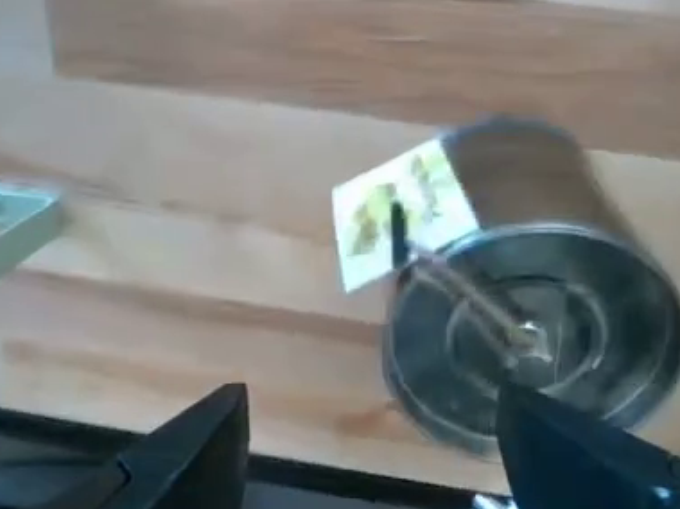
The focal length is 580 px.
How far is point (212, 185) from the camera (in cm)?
23.4
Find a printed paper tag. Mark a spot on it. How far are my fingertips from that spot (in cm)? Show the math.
Where the fingertips would meet: at (384, 403), depth ≈ 10.9 cm
Printed paper tag: at (415, 180), depth ≈ 16.7 cm
Ahead = object depth − fingertip depth = 16.7 − 10.9 = 5.8 cm
Right of the fingertips ≈ 1.5 cm
Down from the fingertips ≈ -5.4 cm
Total distance = √(ahead² + right² + down²) = √(5.8² + 1.5² + (-5.4)²) = 8.1 cm
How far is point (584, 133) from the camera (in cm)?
20.1
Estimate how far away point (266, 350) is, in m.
0.28
